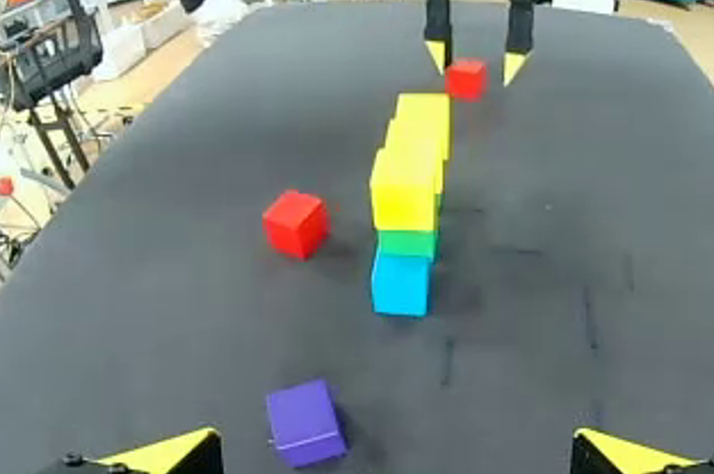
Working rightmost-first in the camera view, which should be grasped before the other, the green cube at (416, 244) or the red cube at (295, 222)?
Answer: the green cube
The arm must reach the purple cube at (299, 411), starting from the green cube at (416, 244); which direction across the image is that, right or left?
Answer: left
